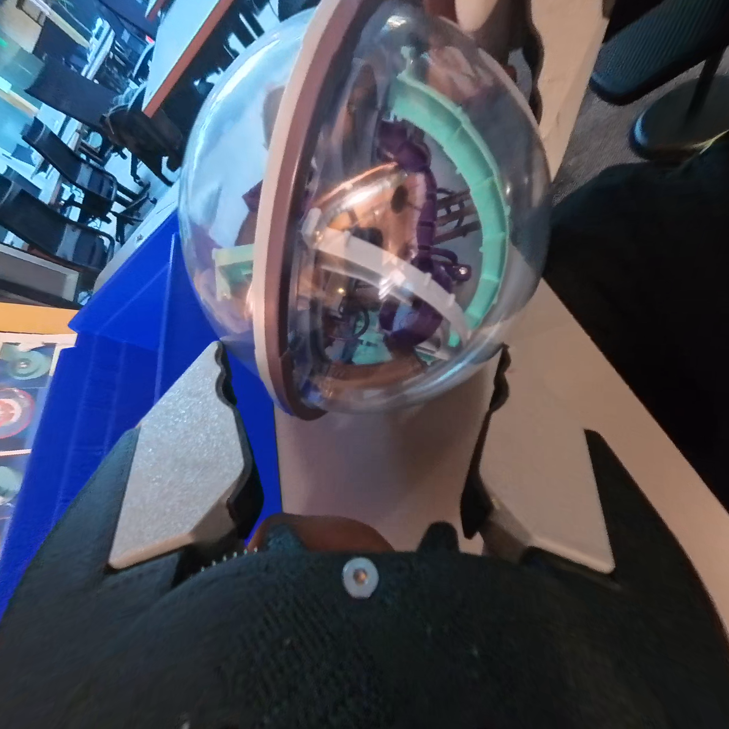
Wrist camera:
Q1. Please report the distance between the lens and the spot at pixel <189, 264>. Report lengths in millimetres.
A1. 108

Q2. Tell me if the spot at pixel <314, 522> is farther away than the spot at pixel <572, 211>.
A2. no

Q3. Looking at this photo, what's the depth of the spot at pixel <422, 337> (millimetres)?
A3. 98

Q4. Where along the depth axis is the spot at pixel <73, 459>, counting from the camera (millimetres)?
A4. 291

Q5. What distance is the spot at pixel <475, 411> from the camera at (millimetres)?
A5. 178

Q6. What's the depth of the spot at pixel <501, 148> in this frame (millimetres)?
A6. 91

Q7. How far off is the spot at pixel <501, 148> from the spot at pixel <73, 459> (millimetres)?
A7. 406

